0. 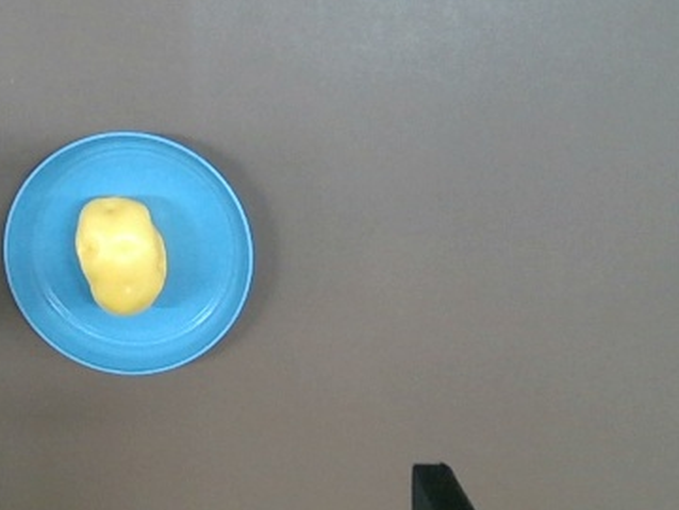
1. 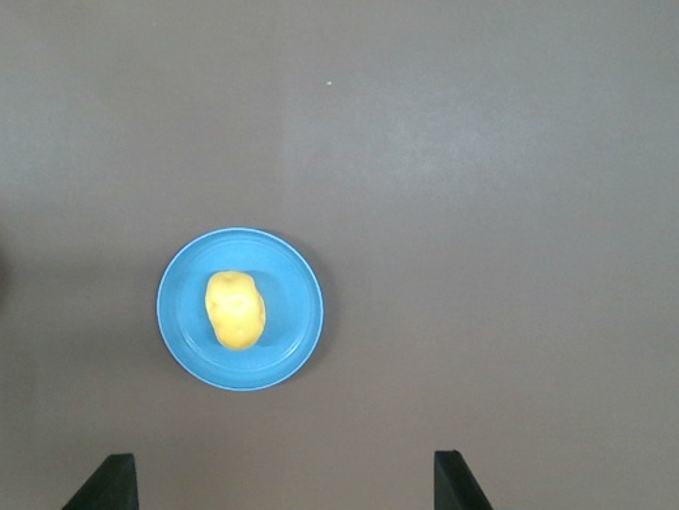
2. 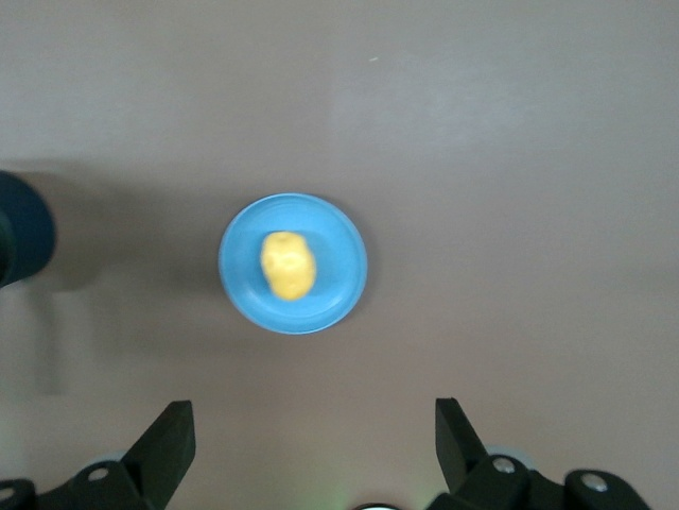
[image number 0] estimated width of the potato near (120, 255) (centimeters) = 6
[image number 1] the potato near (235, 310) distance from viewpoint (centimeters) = 56
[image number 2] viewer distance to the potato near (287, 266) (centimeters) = 52
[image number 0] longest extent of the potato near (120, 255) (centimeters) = 9
